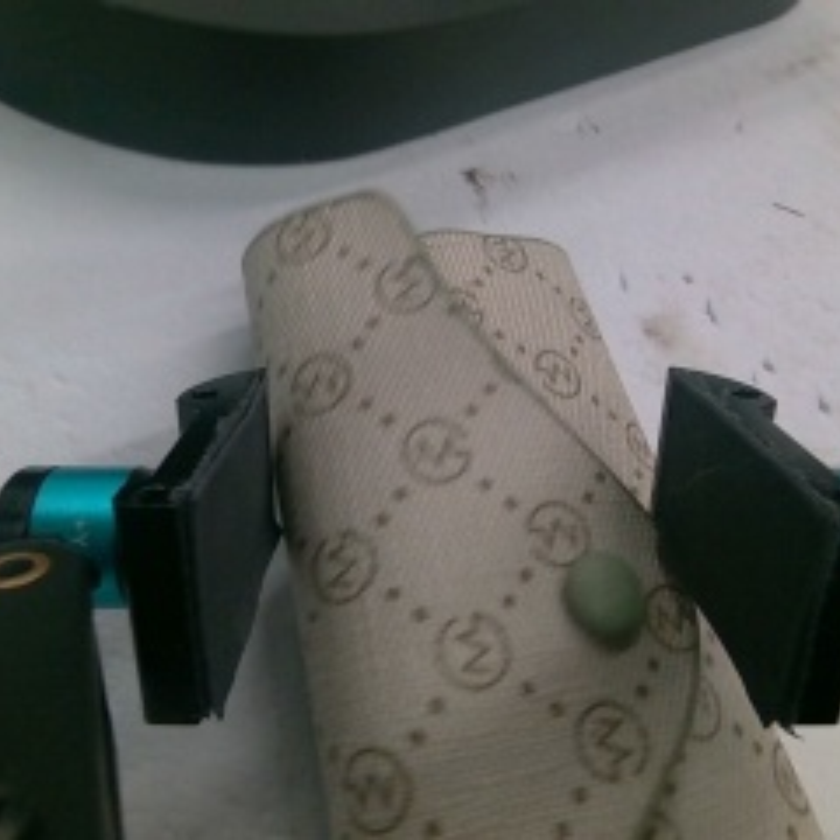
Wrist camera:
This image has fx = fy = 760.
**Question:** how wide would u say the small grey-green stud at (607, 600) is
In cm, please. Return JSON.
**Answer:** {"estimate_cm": 1.0}

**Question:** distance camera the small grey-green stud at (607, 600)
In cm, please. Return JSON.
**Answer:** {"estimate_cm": 8.8}

